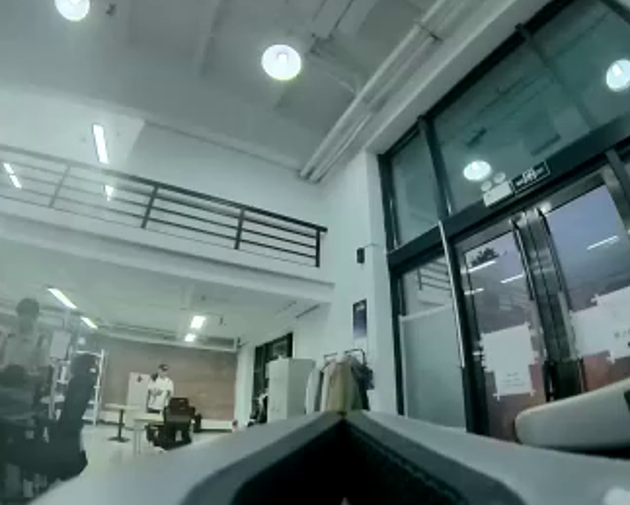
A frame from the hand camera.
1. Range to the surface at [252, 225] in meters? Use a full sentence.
The distance between the camera and the surface at [252, 225] comes out to 4.12 m.
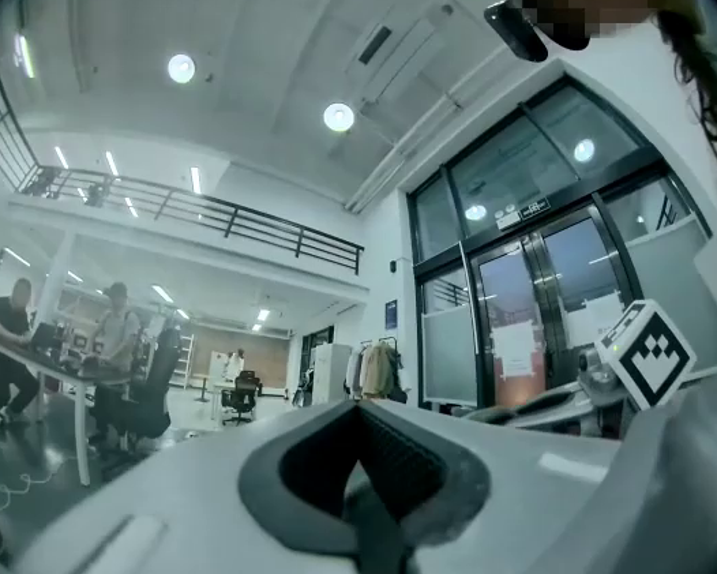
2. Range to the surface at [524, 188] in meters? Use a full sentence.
The distance between the camera and the surface at [524, 188] comes out to 1.94 m.
